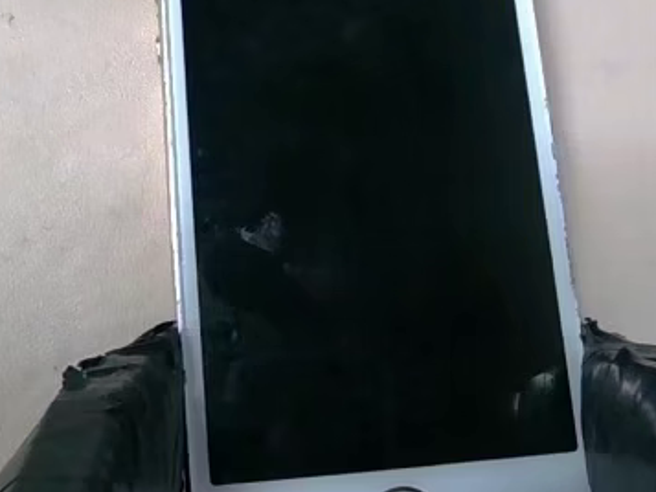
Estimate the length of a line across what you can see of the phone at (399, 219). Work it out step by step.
Actual size ≈ 5.5 cm
Endpoints: (175, 240), (562, 205)
Apparent size = √((562 - 175)² + (240 - 205)²) = 389 px
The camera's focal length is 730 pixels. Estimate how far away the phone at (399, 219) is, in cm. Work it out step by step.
Distance = focal length · actual size / apparent size = 730 · 5.5 / 389 = 10.3 cm
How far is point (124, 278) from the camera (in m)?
0.106
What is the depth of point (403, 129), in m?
0.104
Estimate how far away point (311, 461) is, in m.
0.096
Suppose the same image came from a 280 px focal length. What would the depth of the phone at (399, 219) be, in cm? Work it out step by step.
Distance = focal length · actual size / apparent size = 280 · 5.5 / 389 = 4.0 cm
